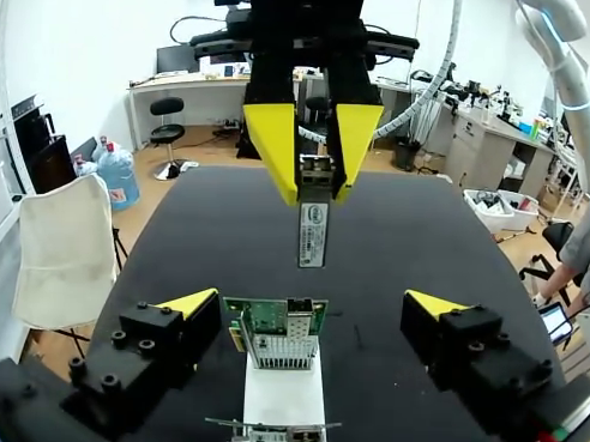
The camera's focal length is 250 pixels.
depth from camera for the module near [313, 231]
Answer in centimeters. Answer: 12.9 cm.
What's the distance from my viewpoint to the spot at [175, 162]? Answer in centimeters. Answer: It's about 210.2 cm away.
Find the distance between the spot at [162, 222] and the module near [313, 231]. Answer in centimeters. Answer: I'd say 38.4 cm.
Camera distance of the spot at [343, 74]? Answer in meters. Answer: Depth: 0.133 m.
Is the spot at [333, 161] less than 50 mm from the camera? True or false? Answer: false
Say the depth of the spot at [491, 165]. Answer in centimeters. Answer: The depth is 146.0 cm.
